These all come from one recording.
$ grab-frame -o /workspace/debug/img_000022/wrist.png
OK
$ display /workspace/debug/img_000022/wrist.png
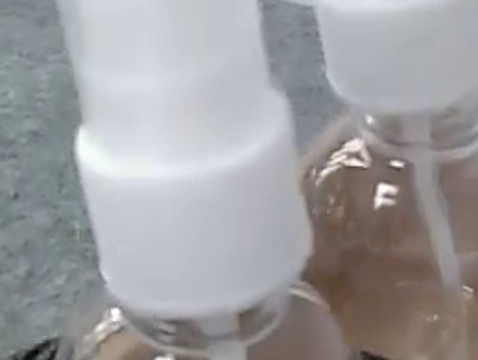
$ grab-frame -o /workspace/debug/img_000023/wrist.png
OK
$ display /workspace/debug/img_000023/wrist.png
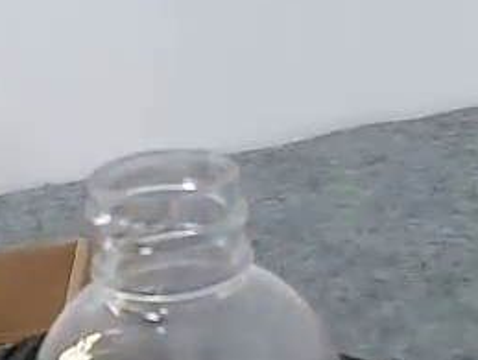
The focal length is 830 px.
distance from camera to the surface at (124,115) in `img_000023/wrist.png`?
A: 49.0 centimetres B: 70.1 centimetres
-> A
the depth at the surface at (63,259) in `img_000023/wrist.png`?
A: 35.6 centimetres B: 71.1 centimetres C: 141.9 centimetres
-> A
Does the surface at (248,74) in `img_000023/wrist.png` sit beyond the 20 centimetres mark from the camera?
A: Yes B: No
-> A
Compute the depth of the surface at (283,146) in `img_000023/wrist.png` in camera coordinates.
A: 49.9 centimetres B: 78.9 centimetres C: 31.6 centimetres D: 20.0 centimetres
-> A
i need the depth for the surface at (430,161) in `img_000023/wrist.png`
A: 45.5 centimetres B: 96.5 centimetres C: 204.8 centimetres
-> A
